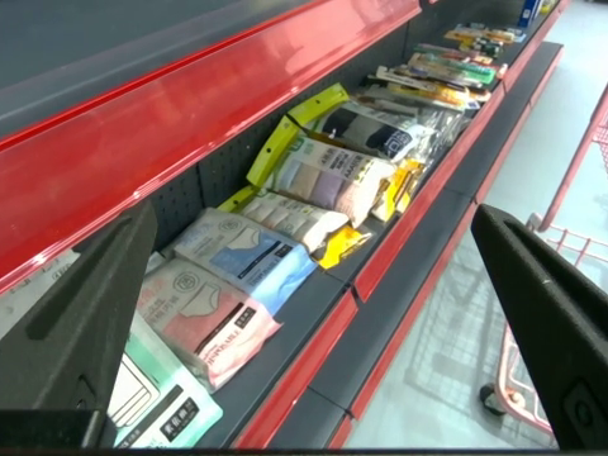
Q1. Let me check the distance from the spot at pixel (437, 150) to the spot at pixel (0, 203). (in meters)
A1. That's roughly 0.870 m.

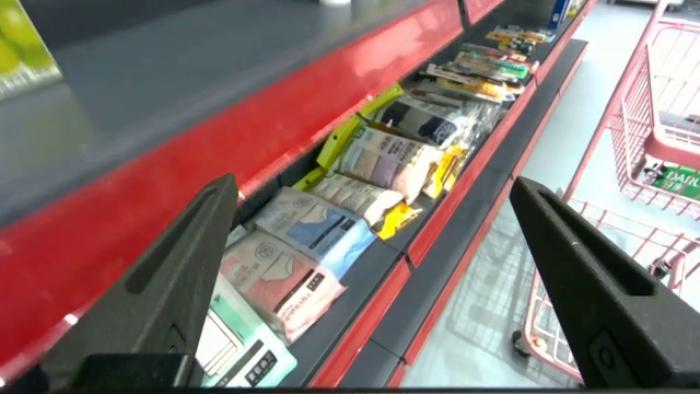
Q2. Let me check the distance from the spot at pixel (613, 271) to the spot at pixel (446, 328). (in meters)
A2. That's roughly 1.103 m.

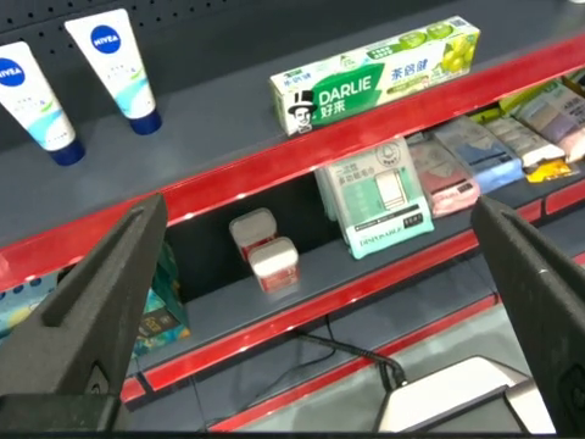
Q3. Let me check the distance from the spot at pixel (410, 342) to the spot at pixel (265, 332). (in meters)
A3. That's roughly 0.573 m.

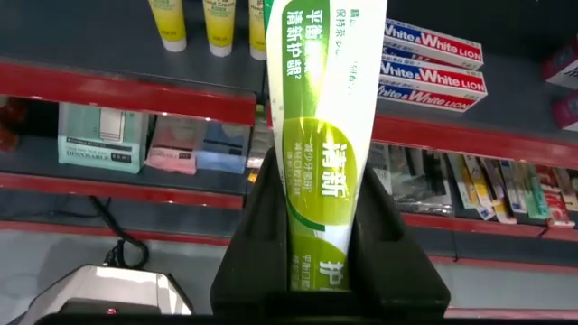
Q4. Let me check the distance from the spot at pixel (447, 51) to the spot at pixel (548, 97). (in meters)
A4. That's roughly 0.213 m.

